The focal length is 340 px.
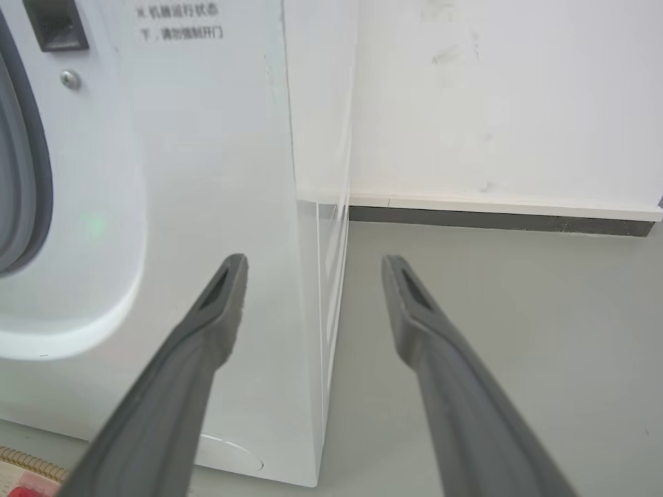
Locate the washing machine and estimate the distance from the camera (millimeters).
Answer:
(179, 208), 155 millimeters

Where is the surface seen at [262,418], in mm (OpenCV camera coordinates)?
(-59, 146, 289)

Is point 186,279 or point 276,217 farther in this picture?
point 186,279

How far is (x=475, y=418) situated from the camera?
65mm

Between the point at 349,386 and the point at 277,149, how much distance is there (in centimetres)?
46.4

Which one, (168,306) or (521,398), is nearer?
(168,306)

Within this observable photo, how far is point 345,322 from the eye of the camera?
2.037 feet

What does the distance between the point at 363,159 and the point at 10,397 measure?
2.340 ft

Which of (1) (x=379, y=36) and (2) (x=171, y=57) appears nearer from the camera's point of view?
(2) (x=171, y=57)

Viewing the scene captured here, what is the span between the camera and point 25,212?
0.634 ft

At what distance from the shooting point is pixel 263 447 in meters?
0.333

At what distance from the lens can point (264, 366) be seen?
0.234m

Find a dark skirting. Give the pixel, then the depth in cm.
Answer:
(503, 221), 81.1 cm

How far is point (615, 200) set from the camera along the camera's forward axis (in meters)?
0.749

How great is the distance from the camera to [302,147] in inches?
6.00

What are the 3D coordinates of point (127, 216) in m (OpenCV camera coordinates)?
(-0.117, -0.018, 0.186)

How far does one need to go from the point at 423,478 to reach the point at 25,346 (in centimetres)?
45.8

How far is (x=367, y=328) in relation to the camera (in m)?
0.611

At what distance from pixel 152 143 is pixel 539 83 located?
72.4 centimetres
